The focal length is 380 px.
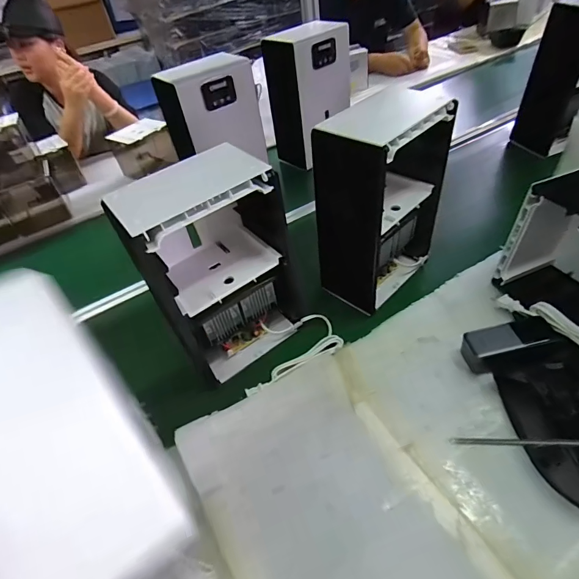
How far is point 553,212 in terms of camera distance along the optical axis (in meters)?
0.72

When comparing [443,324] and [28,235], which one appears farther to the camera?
[28,235]

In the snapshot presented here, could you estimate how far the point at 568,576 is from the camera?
43.8 cm

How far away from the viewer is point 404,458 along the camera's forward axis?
534 millimetres

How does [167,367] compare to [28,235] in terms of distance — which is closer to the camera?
[167,367]

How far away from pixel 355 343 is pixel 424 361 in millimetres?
122

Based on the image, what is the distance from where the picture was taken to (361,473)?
1.717ft

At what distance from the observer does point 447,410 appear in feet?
1.94

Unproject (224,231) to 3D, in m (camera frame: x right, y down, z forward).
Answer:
(-0.116, -0.104, 0.674)

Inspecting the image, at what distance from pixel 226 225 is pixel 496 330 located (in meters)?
0.49

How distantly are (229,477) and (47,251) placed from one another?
1056 millimetres

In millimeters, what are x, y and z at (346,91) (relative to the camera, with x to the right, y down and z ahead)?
(177, -611, 1164)

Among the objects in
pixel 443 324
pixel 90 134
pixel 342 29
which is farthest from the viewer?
pixel 90 134

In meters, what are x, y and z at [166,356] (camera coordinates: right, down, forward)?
(-0.233, 0.128, 0.712)

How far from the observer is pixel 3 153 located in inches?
46.50

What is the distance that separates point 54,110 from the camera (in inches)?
57.41

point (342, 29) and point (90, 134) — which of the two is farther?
point (90, 134)

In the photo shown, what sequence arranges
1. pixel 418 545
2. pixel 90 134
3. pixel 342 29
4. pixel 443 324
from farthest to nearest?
pixel 90 134
pixel 342 29
pixel 443 324
pixel 418 545

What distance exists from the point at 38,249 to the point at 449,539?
51.86 inches

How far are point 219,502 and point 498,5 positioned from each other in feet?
8.97

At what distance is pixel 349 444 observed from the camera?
55.2 centimetres

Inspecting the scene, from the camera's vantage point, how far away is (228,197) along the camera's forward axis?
0.48m

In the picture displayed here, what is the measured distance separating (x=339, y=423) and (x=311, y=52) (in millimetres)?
945
